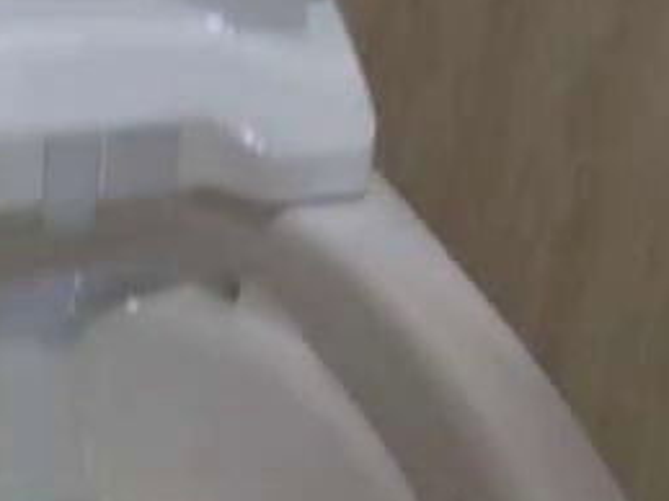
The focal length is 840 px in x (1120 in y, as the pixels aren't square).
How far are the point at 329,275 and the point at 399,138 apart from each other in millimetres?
433

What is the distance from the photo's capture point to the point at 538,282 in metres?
0.75

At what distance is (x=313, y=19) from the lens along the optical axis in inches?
19.59

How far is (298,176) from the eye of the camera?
447mm

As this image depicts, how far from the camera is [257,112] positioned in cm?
44.4

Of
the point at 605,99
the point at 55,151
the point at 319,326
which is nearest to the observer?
the point at 55,151

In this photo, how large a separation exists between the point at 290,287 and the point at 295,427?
0.06 meters

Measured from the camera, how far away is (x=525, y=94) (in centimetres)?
75.3

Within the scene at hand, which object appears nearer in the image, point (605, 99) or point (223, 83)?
point (223, 83)

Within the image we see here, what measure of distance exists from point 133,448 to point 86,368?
1.61 inches

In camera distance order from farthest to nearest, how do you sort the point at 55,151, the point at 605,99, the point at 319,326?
the point at 605,99, the point at 319,326, the point at 55,151

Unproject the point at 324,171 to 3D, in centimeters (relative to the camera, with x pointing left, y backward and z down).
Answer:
(0.8, -45.2, -3.0)

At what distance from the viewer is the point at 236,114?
436 millimetres

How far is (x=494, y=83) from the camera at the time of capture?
0.78m

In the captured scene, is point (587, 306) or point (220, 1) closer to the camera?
point (220, 1)

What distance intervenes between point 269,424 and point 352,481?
0.05m

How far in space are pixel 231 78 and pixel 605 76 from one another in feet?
1.19

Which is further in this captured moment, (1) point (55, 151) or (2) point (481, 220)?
(2) point (481, 220)

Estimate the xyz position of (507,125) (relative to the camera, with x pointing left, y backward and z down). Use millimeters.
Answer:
(-144, -769, -79)

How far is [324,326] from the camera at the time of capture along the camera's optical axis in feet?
1.48

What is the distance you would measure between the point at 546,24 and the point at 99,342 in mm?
453

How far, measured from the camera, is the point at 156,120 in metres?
0.41

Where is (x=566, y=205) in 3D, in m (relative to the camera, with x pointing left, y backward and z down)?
(-0.183, -0.727, -0.025)
